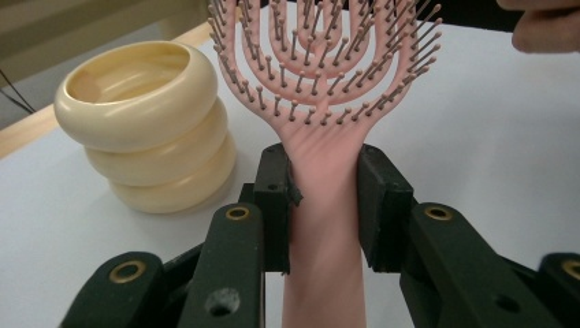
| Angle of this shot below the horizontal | 47° |
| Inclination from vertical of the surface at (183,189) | 19° |
